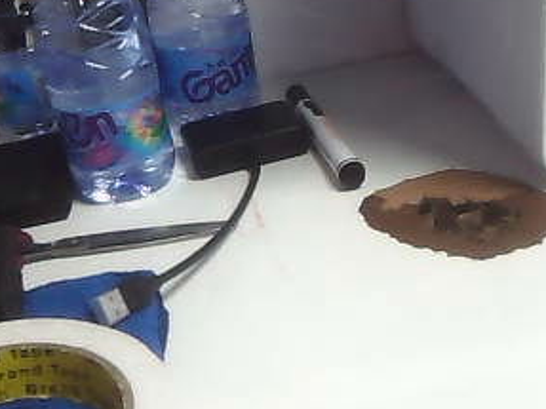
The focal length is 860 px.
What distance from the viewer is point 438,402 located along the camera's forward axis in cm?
34.6

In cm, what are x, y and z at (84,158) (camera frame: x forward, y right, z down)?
(51.9, -11.4, -2.8)

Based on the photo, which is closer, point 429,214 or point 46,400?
point 46,400

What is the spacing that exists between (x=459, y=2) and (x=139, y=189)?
22.4 centimetres

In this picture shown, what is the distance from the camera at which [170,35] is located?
577 millimetres

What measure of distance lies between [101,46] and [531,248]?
0.257 m

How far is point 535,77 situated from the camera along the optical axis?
0.436m

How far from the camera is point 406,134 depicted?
547 millimetres

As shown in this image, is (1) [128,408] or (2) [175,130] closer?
(1) [128,408]

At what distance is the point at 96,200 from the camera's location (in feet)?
1.744

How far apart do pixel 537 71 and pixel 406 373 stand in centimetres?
16.7

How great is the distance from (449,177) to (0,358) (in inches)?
10.58

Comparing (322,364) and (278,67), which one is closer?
(322,364)

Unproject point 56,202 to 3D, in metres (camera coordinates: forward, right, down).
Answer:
(0.527, -0.134, -0.001)

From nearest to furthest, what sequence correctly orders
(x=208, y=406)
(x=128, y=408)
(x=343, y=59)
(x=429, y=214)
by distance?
(x=128, y=408), (x=208, y=406), (x=429, y=214), (x=343, y=59)

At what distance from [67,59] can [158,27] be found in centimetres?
10.1

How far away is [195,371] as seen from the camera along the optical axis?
0.386 m

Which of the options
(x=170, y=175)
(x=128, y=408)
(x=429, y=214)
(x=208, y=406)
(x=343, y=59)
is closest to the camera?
(x=128, y=408)

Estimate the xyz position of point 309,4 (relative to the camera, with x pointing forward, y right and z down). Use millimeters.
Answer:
(670, 27, -150)

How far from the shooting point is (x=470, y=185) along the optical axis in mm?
474

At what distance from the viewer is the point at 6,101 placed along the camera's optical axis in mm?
613

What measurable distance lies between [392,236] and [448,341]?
0.281 feet

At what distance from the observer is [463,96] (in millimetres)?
579
